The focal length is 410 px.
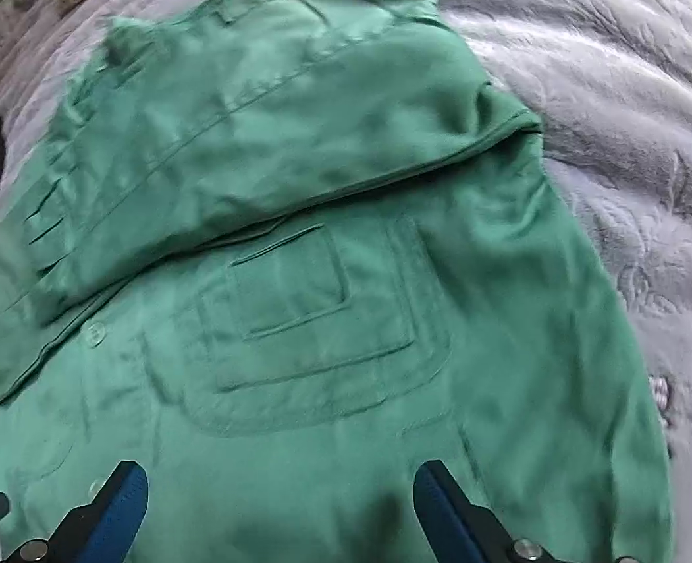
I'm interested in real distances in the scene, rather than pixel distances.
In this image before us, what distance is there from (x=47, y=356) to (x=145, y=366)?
13.1 cm

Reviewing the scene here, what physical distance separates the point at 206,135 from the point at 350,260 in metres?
0.128

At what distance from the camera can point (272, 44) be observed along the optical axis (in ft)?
0.752

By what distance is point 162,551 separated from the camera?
5.79 inches

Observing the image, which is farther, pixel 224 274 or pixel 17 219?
pixel 17 219

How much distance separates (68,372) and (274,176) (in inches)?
8.07

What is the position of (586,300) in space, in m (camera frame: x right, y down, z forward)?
(0.093, 0.003, 0.138)

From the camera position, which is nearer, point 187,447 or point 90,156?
point 187,447

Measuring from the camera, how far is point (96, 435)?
0.213 m

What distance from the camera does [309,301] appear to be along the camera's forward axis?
0.585 ft

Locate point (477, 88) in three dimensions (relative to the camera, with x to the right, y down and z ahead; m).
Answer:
(0.063, -0.092, 0.170)

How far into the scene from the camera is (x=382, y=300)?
0.546 feet

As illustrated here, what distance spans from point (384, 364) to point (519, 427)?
0.192 feet

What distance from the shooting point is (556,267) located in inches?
5.75

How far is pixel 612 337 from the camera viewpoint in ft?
0.423

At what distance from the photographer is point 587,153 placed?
153mm

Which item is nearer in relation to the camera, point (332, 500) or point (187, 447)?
point (332, 500)
